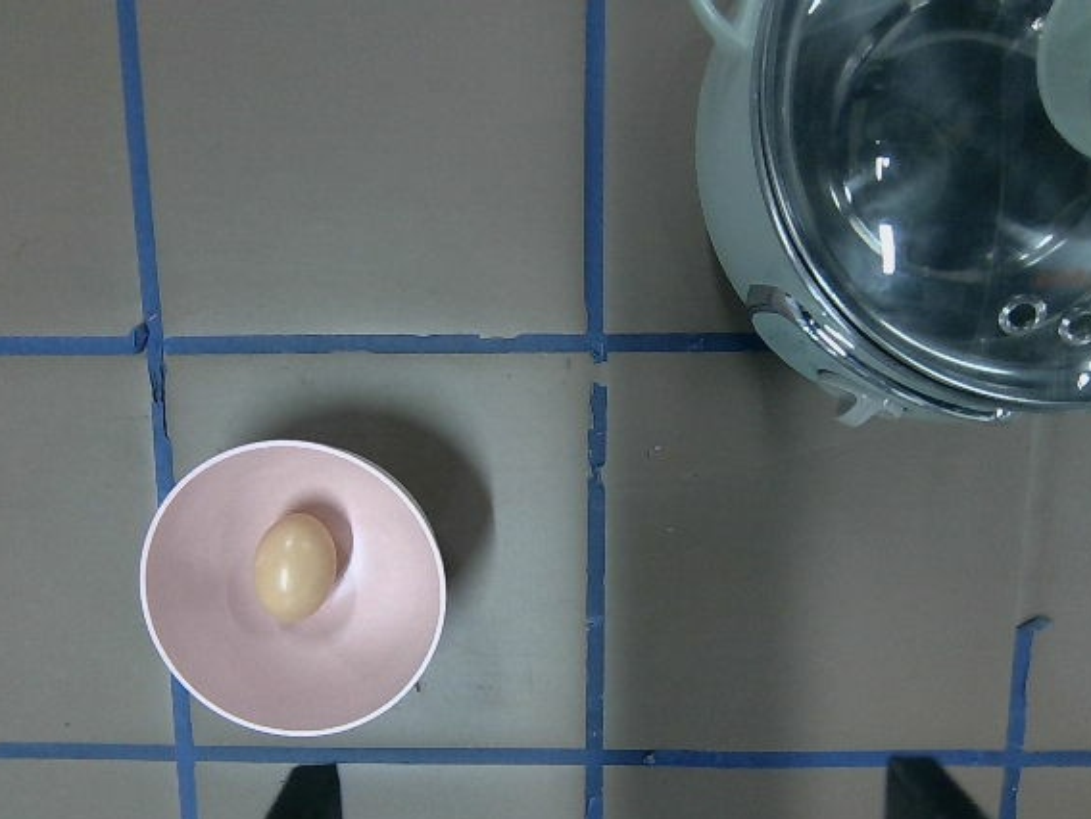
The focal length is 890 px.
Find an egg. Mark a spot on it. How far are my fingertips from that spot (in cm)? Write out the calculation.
Where the fingertips would meet: pixel (606, 784), depth ≈ 16.0 cm
Egg: pixel (294, 556), depth ≈ 45.9 cm
Ahead = object depth - fingertip depth = 45.9 - 16.0 = 29.9 cm
Right of the fingertips ≈ -13.7 cm
Down from the fingertips ≈ -1.0 cm
Straight-line distance = sqrt(ahead^2 + right^2 + down^2) = sqrt(29.9^2 + (-13.7)^2 + (-1.0)^2) = 32.9 cm
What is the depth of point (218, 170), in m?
0.467
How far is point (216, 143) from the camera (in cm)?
46.4
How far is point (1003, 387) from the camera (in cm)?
34.5
